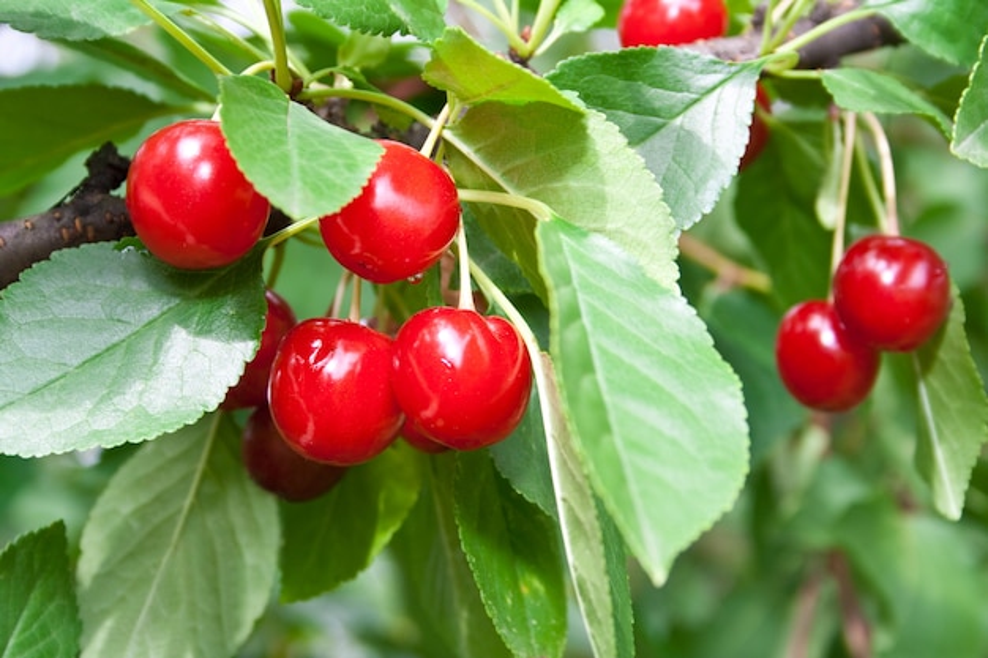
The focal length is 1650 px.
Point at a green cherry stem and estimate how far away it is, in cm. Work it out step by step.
Location: (886, 172)
Opposite edges: (871, 112), (895, 234)
Size in pixels = √((895 - 871)² + (234 - 112)²) = 124 px
Real size ≈ 2.3 cm
Depth = focal length × real size / size in pixels = 1650 × 2.3 / 124 = 30.6 cm
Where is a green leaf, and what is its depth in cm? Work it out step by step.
Location: (641, 396)
Opposite edges: (559, 220), (695, 538)
Size in pixels = √((695 - 559)² + (538 - 220)²) = 346 px
Real size ≈ 4.2 cm
Depth = focal length × real size / size in pixels = 1650 × 4.2 / 346 = 20.0 cm
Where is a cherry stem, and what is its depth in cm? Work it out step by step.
Location: (843, 190)
Opposite edges: (832, 272), (853, 112)
Size in pixels = √((853 - 832)² + (272 - 112)²) = 161 px
Real size ≈ 3.1 cm
Depth = focal length × real size / size in pixels = 1650 × 3.1 / 161 = 31.8 cm
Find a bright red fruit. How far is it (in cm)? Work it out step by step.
Location: (193, 198)
Opposite edges: (155, 133), (229, 262)
Size in pixels = √((229 - 155)² + (262 - 133)²) = 149 px
Real size ≈ 2.0 cm
Depth = focal length × real size / size in pixels = 1650 × 2.0 / 149 = 22.1 cm
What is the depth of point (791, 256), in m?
0.361
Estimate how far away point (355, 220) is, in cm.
21.7
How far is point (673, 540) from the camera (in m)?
0.184
